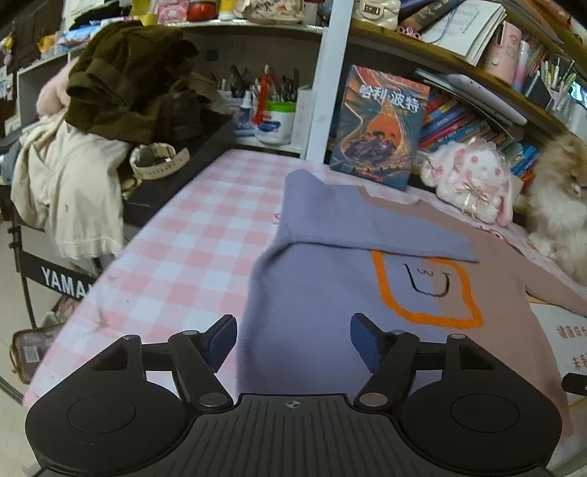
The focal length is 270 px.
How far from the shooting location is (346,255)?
307 mm

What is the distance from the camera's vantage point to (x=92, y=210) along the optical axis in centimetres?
31.5

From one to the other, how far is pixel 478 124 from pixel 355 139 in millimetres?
355

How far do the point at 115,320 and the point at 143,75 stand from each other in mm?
379

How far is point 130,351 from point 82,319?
17.4 centimetres

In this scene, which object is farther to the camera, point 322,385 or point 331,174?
point 331,174

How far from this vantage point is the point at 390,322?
237 millimetres

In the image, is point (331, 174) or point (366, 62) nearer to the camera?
point (331, 174)

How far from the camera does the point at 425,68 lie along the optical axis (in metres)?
0.516

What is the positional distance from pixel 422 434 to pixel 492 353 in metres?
0.261

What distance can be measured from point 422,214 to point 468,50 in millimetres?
368

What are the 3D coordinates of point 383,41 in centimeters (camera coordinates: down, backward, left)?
(-47.2, -45.2, -19.8)

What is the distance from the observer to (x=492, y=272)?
1.113 ft

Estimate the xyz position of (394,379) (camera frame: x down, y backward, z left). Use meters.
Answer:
(0.036, -0.068, -0.028)

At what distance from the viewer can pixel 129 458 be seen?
3.5cm

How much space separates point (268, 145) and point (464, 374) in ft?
2.081

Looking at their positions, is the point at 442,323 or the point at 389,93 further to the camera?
the point at 389,93

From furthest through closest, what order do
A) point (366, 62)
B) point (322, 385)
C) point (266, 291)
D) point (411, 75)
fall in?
point (366, 62)
point (411, 75)
point (266, 291)
point (322, 385)

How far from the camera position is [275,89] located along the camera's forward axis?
64.7cm

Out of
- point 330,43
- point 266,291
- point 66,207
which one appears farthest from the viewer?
point 330,43

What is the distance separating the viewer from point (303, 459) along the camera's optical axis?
0.137ft

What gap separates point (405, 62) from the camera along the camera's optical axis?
546 millimetres

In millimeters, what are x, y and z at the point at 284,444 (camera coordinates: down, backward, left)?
(38, -46, 2)
